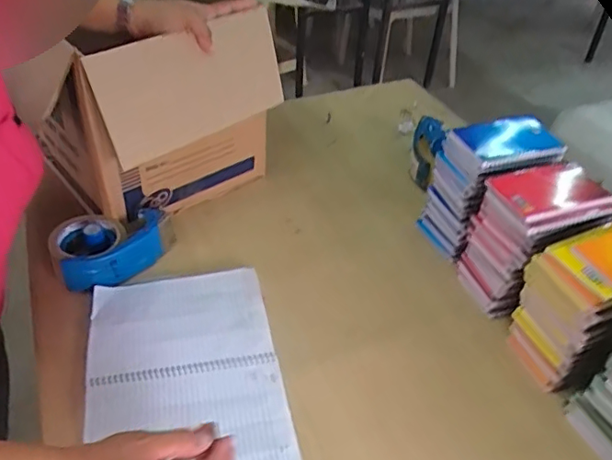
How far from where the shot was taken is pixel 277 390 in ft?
2.067

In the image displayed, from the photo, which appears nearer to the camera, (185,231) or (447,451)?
(447,451)

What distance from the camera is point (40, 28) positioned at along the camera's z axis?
239 mm

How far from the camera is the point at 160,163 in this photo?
2.578ft

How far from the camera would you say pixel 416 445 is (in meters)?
0.620

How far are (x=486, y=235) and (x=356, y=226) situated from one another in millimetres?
209

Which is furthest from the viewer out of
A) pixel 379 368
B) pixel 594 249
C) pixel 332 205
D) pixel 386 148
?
pixel 386 148

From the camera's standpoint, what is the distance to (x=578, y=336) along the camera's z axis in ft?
1.968

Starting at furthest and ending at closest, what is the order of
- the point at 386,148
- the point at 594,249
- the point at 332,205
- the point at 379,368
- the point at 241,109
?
1. the point at 386,148
2. the point at 332,205
3. the point at 241,109
4. the point at 379,368
5. the point at 594,249

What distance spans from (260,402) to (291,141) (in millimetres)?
586

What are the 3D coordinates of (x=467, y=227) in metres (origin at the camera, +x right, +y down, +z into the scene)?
(0.227, -0.003, 0.773)

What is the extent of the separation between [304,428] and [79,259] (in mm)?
367

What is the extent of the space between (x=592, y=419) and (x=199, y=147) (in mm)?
614

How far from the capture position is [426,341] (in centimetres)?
72.7

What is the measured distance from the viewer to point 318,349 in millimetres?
701

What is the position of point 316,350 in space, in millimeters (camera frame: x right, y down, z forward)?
(13, 154, 698)

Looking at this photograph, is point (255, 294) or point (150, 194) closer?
point (255, 294)

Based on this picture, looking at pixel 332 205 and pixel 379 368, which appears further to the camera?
pixel 332 205

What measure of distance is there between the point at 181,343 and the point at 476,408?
37.4 cm

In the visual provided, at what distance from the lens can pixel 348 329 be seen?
2.401ft

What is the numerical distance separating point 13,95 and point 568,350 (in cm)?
74.1

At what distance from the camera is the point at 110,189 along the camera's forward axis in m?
0.765

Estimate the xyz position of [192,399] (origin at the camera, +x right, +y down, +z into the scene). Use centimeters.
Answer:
(-12.9, 19.2, 61.8)
